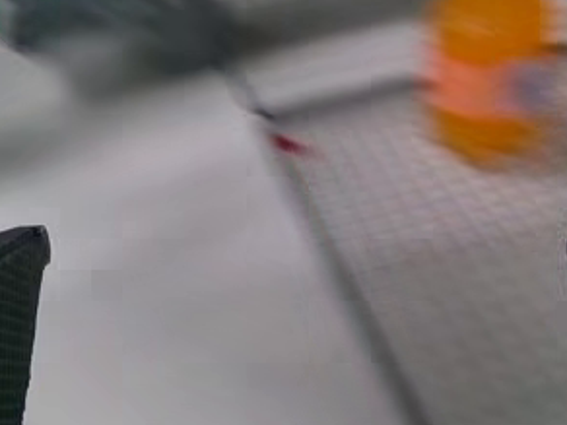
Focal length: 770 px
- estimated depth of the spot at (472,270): 36.7 cm
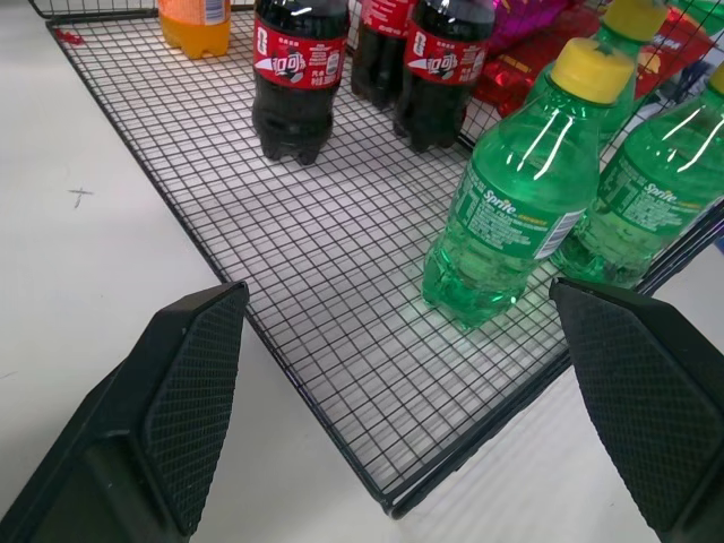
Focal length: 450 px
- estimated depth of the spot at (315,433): 22.9 cm
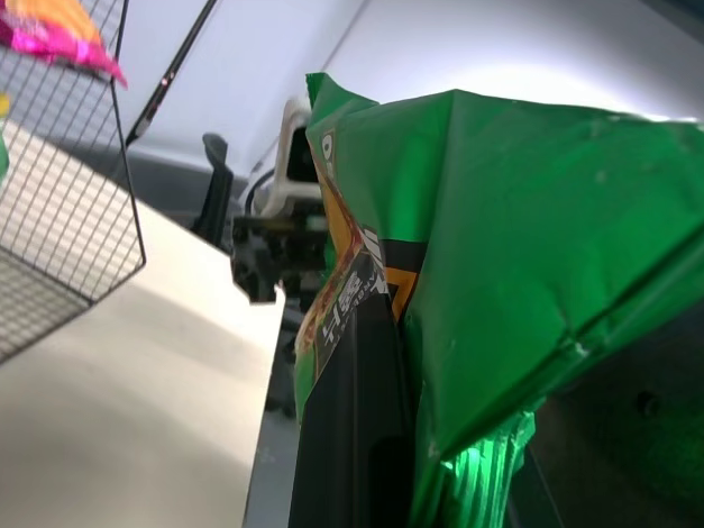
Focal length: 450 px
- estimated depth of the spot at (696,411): 15.9 cm
